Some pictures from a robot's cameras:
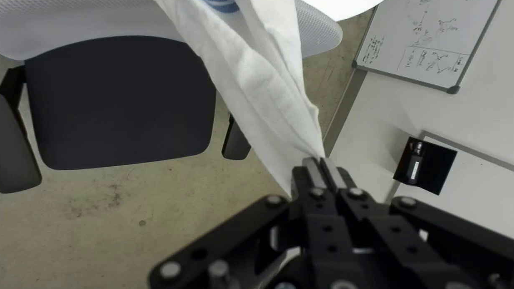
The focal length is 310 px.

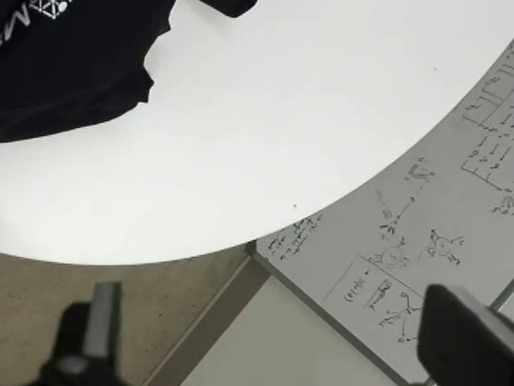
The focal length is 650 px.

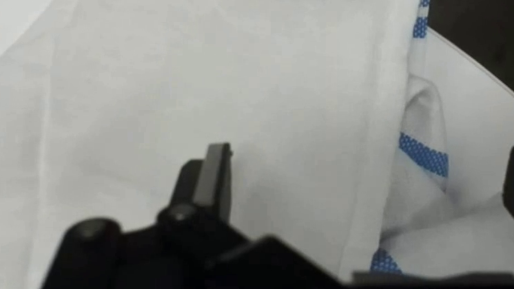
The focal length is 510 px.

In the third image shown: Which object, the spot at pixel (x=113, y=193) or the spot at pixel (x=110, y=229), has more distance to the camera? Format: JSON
{"value": "spot at pixel (x=113, y=193)"}
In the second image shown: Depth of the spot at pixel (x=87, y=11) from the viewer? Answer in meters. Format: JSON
{"value_m": 0.41}
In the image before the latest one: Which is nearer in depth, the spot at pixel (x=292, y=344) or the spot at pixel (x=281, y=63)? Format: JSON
{"value": "spot at pixel (x=281, y=63)"}
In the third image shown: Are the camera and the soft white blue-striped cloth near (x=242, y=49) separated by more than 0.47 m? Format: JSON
{"value": false}
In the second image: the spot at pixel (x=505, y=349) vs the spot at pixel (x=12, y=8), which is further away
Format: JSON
{"value": "spot at pixel (x=12, y=8)"}
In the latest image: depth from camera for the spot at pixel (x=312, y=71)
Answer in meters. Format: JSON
{"value_m": 0.20}
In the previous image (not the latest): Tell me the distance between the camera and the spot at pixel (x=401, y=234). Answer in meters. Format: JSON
{"value_m": 1.56}
